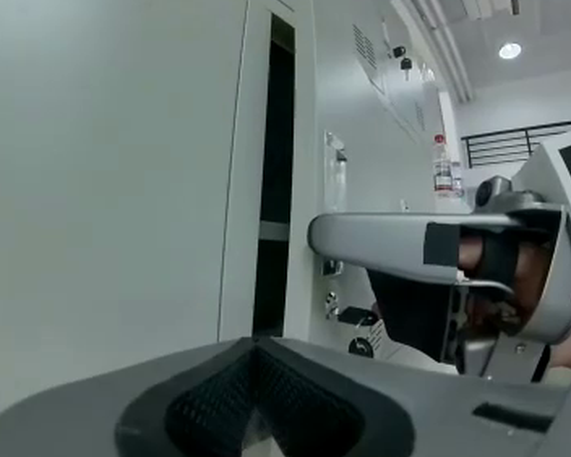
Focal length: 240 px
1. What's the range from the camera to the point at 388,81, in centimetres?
It's roughly 41.2 cm from the lens.
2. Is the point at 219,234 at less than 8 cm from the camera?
no
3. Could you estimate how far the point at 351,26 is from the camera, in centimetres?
It's 32.5 cm away.
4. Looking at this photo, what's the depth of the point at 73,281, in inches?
3.8 in, roughly.
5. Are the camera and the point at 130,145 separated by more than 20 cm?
no
